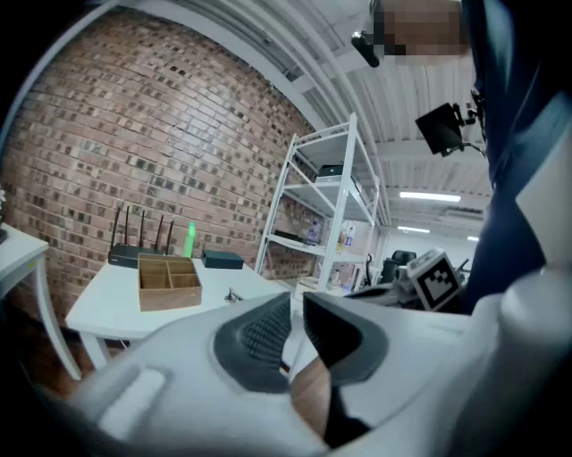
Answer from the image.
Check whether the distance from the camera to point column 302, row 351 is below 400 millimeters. no
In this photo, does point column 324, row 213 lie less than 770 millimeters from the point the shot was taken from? no
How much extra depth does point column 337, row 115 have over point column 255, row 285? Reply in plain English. Depth difference is 561 millimeters.
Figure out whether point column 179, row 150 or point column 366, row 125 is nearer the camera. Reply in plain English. The nearer one is point column 179, row 150.
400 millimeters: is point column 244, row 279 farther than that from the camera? yes
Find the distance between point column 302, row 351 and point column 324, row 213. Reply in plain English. 1387 millimeters or so.
